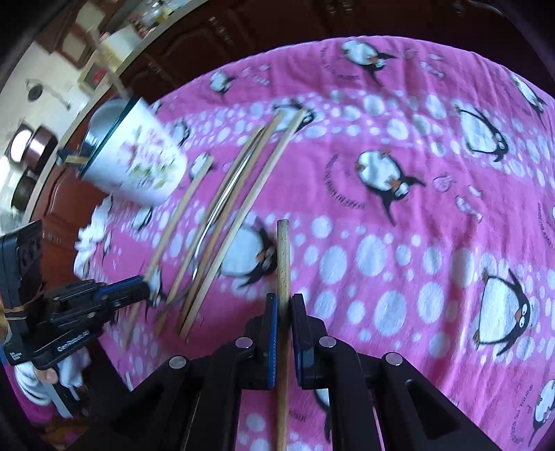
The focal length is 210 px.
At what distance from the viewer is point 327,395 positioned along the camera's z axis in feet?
0.328

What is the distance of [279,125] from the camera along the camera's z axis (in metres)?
0.193

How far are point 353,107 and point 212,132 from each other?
0.178m

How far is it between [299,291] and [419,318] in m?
0.075

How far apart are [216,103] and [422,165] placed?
0.862 feet

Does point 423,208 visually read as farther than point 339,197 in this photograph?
No

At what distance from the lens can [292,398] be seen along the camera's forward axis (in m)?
0.106

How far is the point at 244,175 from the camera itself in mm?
183

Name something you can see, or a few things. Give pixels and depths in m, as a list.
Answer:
- thicker wooden stick (283, 256): 0.131 m

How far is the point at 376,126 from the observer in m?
0.147

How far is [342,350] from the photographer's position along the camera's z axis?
0.241ft

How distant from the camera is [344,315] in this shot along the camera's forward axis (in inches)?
4.51

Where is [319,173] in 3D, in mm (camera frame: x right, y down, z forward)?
(31, -56, 156)

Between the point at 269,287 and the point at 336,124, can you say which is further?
the point at 336,124

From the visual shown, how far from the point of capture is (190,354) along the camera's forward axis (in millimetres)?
146

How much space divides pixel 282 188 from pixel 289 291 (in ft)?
0.272

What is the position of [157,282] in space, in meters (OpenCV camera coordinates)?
(-0.124, 0.037, 0.190)

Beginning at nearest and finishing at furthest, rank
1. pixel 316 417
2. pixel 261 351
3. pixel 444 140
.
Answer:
pixel 261 351
pixel 316 417
pixel 444 140
